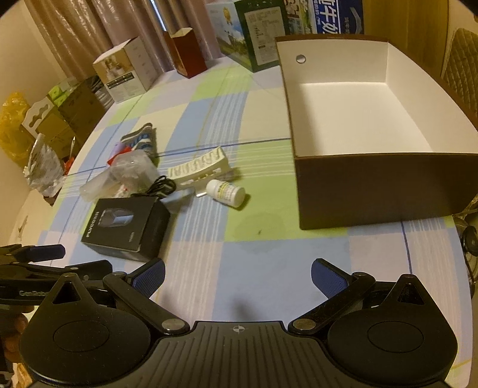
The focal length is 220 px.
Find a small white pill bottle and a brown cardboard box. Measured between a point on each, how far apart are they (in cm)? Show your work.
Small white pill bottle: pixel (229, 194), depth ≈ 27.4 cm
Brown cardboard box: pixel (385, 143), depth ≈ 28.3 cm
Offset across the image ≈ 25.3 cm
Depth offset = 28.3 - 27.4 = 0.9 cm
Total distance = √(offset across the image² + depth offset²) = √(25.3² + 0.9²) = 25.3 cm
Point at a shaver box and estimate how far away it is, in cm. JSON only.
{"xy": [125, 228], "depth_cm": 26.1}
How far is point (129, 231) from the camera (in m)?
0.258
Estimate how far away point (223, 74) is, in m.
0.532
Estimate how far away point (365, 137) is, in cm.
29.8
